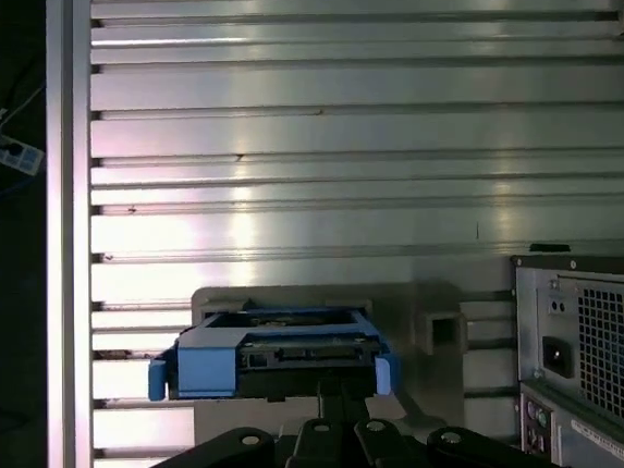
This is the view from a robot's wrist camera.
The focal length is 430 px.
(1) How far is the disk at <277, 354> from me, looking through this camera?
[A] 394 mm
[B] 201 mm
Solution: B
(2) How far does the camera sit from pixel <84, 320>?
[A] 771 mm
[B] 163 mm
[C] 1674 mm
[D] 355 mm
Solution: D
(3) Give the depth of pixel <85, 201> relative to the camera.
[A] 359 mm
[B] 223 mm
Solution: A
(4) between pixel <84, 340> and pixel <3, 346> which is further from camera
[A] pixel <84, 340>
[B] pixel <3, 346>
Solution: B
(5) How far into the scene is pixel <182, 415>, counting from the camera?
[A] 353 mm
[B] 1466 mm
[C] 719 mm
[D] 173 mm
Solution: A
